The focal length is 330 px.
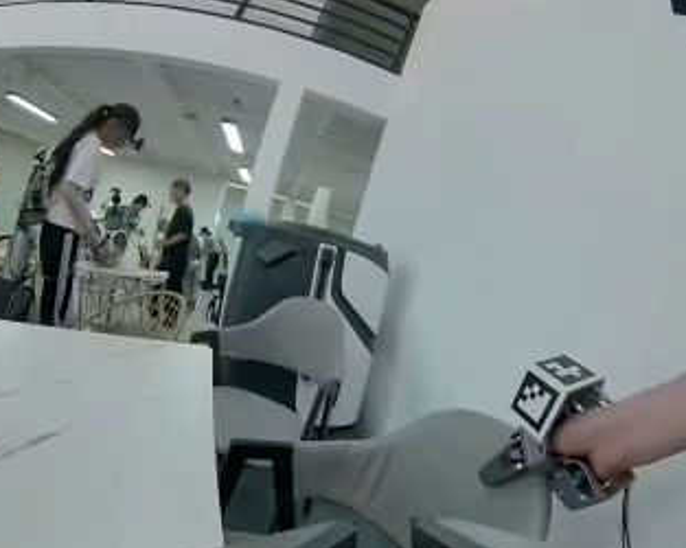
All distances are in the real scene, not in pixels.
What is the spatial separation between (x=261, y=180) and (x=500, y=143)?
2094 mm

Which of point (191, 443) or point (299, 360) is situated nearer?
point (191, 443)

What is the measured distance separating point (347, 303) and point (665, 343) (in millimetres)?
1093

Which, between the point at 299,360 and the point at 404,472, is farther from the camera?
the point at 299,360

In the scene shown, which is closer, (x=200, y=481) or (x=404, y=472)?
(x=200, y=481)

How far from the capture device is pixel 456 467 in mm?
417

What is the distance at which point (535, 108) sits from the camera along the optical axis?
1.018m

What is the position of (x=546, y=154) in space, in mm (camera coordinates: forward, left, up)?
(912, -605, 391)

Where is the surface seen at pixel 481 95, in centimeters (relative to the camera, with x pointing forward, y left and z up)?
(142.1, -60.6, 84.7)

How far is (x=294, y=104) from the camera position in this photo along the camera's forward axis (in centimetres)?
282.1

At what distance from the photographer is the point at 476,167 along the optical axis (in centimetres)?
129.1

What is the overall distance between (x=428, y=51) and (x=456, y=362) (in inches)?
97.29

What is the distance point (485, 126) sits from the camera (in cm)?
131.3

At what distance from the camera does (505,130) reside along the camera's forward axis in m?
1.166

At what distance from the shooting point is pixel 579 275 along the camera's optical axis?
26.98 inches

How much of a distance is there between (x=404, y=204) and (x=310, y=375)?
48.12 inches

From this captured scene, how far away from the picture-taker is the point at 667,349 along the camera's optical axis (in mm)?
430

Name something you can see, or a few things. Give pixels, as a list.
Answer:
- people (75, 202)
